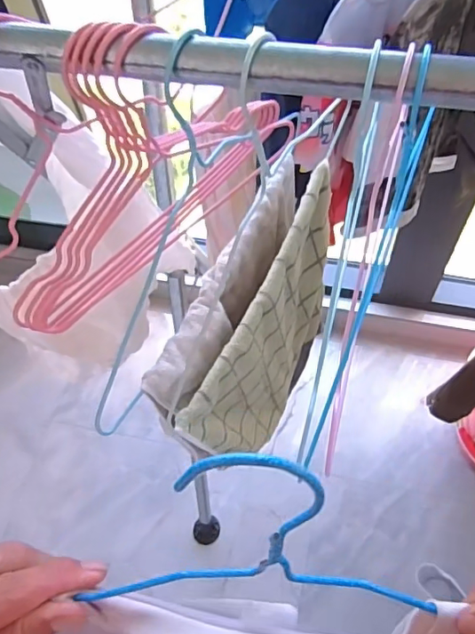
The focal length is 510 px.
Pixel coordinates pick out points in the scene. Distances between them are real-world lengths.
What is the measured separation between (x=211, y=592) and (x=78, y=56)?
131.4cm

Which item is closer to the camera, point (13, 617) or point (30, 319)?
point (13, 617)

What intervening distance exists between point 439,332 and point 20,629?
4.831 feet

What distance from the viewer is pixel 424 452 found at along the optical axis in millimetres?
1425

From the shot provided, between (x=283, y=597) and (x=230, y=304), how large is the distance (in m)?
1.048

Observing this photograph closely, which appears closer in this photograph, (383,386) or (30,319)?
(30,319)

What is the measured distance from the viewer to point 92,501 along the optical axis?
1.478 m

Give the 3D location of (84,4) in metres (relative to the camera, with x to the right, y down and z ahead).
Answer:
(-0.338, -0.695, 1.238)

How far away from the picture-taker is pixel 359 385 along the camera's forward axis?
5.104ft

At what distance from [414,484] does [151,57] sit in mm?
1338

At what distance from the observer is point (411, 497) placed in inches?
53.27

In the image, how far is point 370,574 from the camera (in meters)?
1.252

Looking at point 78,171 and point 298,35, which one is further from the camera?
point 298,35

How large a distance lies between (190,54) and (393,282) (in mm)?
1218

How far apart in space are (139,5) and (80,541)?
1.273 m

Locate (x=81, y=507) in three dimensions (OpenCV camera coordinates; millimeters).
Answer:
(-442, 550, 1463)

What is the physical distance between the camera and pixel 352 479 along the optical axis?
1440 millimetres

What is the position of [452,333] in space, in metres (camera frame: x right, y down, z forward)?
(0.662, 0.057, 1.529)

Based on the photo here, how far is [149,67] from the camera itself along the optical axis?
329mm

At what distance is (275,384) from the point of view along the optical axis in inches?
24.35

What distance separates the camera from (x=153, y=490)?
1492 mm

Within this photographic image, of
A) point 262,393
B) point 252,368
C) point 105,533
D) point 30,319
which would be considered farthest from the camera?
point 105,533

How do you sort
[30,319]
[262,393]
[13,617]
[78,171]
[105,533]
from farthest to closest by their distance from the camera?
1. [105,533]
2. [262,393]
3. [78,171]
4. [30,319]
5. [13,617]
